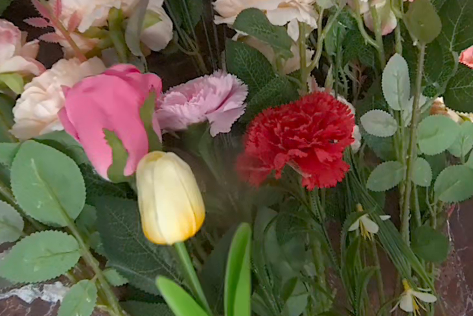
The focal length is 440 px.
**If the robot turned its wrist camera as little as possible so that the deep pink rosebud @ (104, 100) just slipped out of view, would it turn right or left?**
right

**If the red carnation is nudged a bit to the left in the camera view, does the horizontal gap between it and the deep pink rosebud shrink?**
yes

